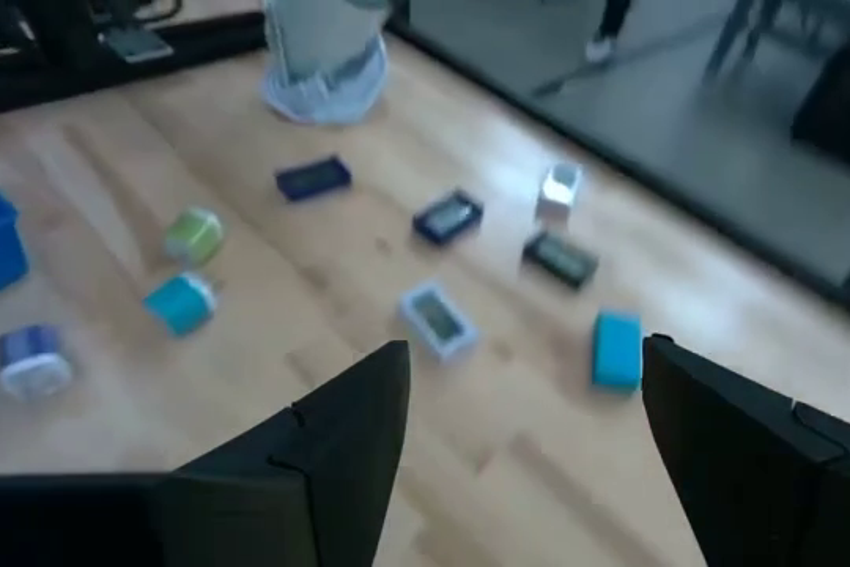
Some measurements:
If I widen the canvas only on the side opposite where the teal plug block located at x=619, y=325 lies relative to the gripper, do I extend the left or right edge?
left
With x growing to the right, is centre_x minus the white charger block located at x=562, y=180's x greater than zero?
no
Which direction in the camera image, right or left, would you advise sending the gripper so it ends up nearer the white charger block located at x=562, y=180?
right
